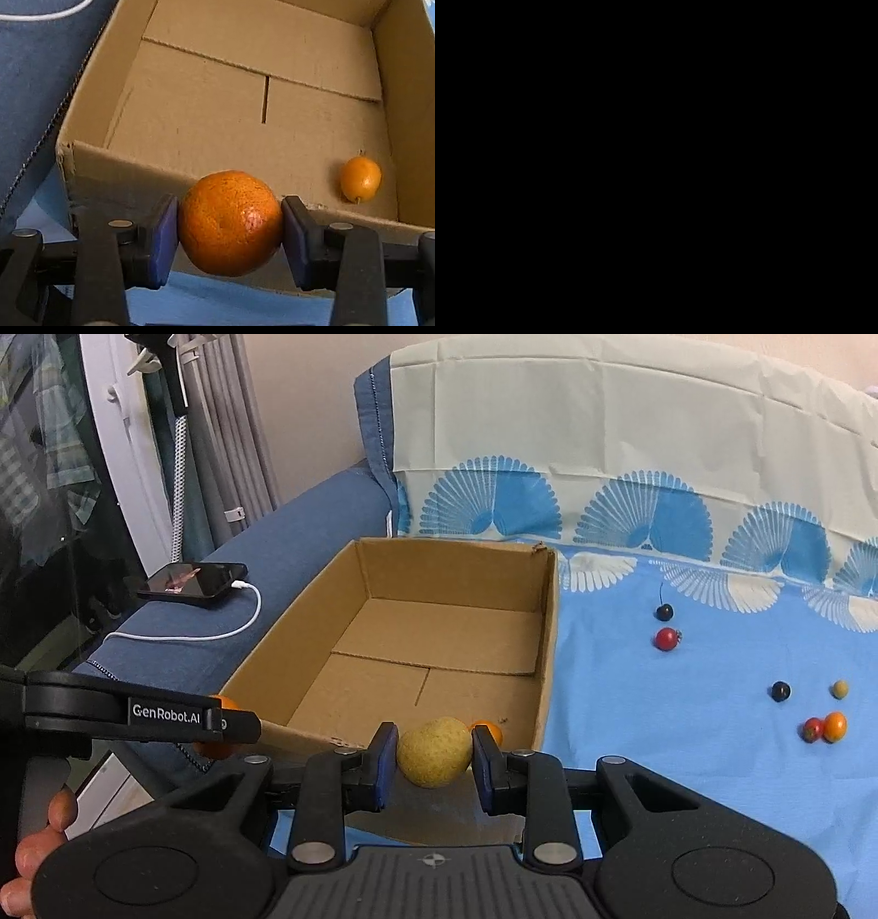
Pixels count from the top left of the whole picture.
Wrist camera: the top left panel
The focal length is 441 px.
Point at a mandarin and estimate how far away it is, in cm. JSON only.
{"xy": [230, 225], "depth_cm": 12.9}
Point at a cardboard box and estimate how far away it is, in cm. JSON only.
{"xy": [434, 82], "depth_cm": 37.0}
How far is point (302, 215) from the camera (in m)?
0.121
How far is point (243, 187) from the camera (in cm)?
13.7
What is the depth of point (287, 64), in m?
0.466
